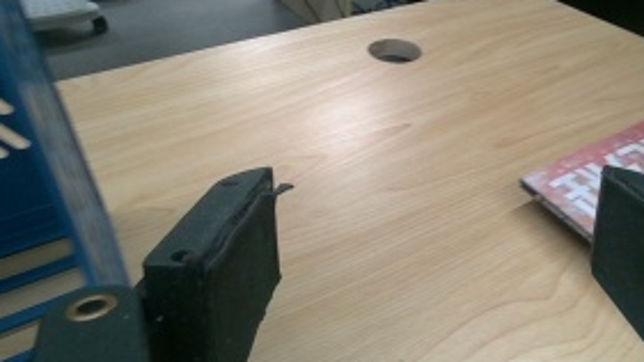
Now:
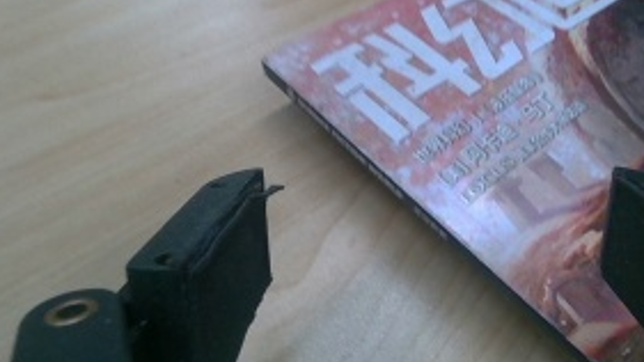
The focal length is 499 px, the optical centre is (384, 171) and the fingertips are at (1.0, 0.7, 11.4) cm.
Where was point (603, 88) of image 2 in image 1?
out of view
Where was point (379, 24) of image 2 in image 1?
[582, 162]
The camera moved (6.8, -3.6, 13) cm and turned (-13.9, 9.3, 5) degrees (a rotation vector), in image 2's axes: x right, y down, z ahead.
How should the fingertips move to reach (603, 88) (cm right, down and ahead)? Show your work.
Same point in image 1: out of view, so can't triangulate
Estimated depth ≈ 16.6 cm
Right of the camera = (x - centre x) · depth / focal length = (603 - 384) · 16.6 / 499 = 7.3 cm
Down from the camera = (y - centre y) · depth / focal length = (88 - 171) · 16.6 / 499 = -2.8 cm
From the fingertips = (right, down, depth) - fingertips = (7.3, -2.8, 16.6) - (1.0, 0.7, 11.4) = (6.3, -3.5, 5.2) cm
Between the fingers? no
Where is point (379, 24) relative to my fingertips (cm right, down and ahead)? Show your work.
Same point in image 1: (582, 162)
Lens distortion: small
Without the rotation = (582, 162) rotated by (13.9, -9.3, -5) degrees = (492, 28)
Disparity in x = 492 - 379 = 113 px
Pixels from centre = 492 - 384 = 108 px
Depth = (focal length · move right - pixels from centre · move ahead) / disparity = (499 · 6.8 - 108 · 13) / 113 = (3393.2 - 1404) / 113 = 1989.2 / 113 = 17.6 cm
Right of the camera = (x - centre x) · depth / focal length = (379 - 384) · 17.6 / 499 = -0.2 cm
Down from the camera = (y - centre y) · depth / focal length = (24 - 171) · 17.6 / 499 = -5.2 cm
From the fingertips = (right, down, depth) - fingertips = (-0.2, -5.2, 17.6) - (1.0, 0.7, 11.4) = (-1.2, -5.9, 6.2) cm
Between the fingers? no
